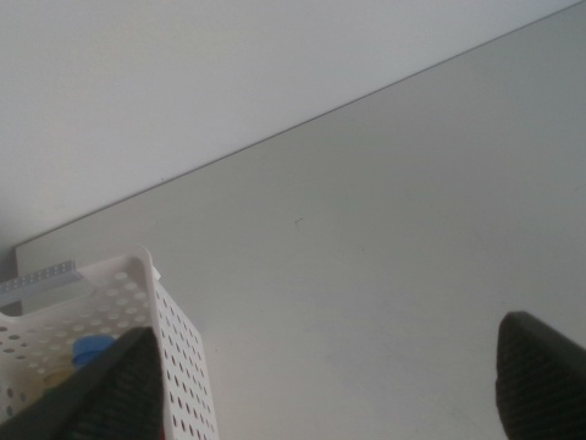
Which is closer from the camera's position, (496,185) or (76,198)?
(496,185)

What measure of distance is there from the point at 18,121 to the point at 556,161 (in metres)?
0.488

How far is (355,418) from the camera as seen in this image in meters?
0.438

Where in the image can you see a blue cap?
[90, 352]

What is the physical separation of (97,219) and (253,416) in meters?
0.289

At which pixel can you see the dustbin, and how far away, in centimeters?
(176,356), 38.4 centimeters

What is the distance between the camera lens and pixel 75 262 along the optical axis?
1.288ft

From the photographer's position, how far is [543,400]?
0.097 m

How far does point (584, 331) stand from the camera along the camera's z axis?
433 mm

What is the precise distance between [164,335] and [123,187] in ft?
0.887

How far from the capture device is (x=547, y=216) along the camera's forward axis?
1.621 feet

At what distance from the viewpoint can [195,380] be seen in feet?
1.402

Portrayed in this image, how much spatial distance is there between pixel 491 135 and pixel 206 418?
380mm

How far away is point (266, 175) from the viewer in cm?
59.5

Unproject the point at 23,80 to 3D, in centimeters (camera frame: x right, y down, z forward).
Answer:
(-21.6, -11.2, 45.6)

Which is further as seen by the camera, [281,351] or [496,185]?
[496,185]

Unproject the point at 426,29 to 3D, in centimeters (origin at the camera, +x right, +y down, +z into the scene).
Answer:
(13.6, -19.4, 56.1)

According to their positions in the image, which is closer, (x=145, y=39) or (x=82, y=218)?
(x=145, y=39)

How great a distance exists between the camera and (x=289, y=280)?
519 mm
